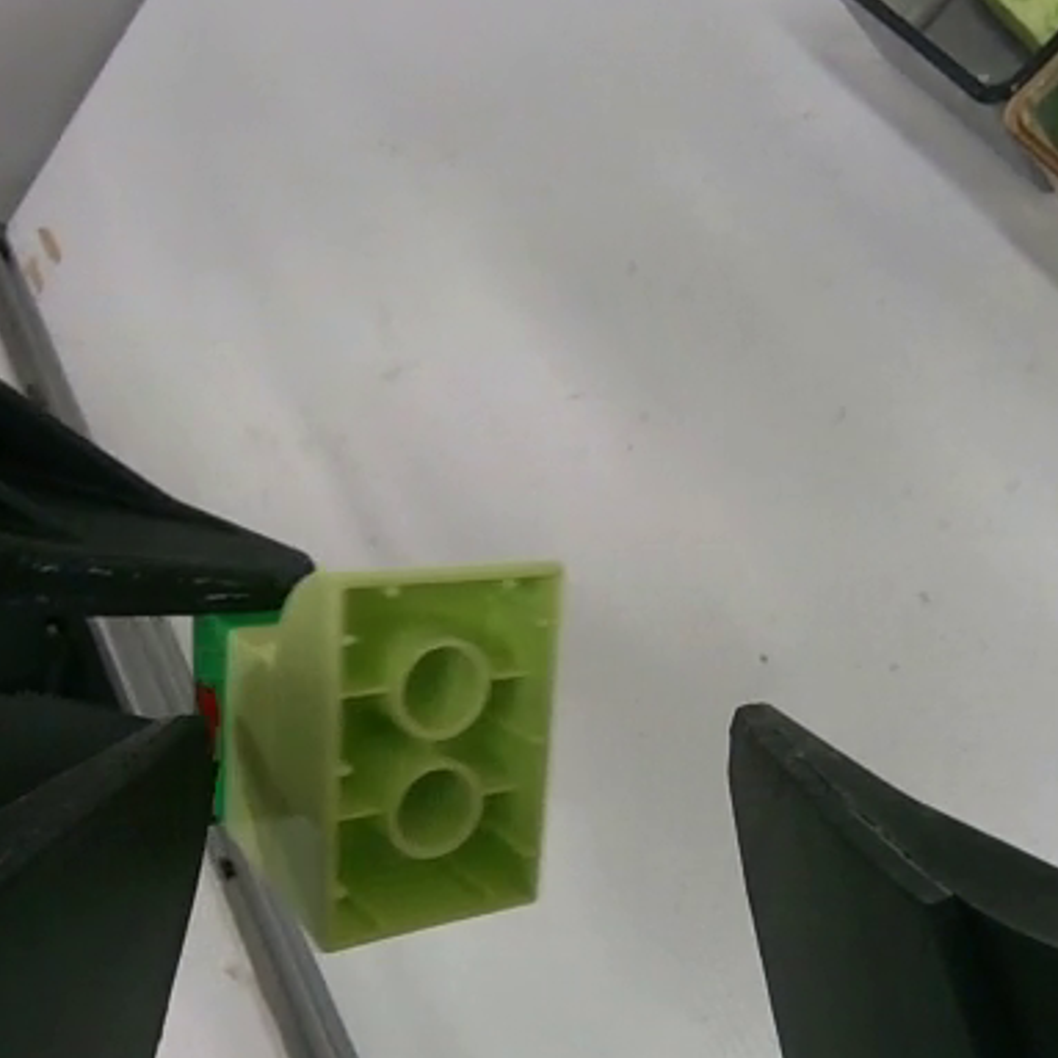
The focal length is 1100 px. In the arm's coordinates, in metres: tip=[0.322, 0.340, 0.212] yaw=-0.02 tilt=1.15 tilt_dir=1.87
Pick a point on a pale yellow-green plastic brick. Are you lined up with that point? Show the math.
Pale yellow-green plastic brick: at (407, 752)
Spot straight below the gripper: (470, 732)
Error right in the picture ≈ -0.001 m
Error up in the picture ≈ -0.003 m
Picture right, in the arm's axes = (cos(yaw), sin(yaw)) = (cos(-0.02), sin(-0.02)) = (1.000, -0.020)
Picture up, in the arm's axes = (-sin(yaw), cos(yaw)) = (0.020, 1.000)
Move = error right × picture right + error up × picture up = -0.001 × (1.000, -0.020) + (-0.003) × (0.020, 1.000) = (-0.001, -0.003) m
New position = tip + move = (0.322, 0.340) + (-0.001, -0.003) = (0.321, 0.337) m
Distance to move = √((-0.001)² + (-0.003)²) = 0.003 m
Lined up (within 0.02 m)? 0.003 < 0.02, so yes
